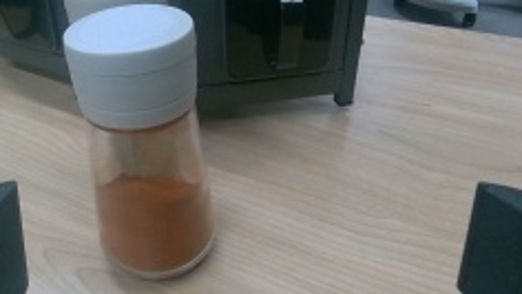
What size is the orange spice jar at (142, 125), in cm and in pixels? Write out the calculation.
Physical span ≈ 15.1 cm
Endpoints: (123, 6), (168, 275)
Span in pixels = sqrt((168 - 123)^2 + (275 - 6)^2) = 273 px
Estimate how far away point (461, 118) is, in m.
0.421
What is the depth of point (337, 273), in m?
0.292
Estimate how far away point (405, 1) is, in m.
2.343
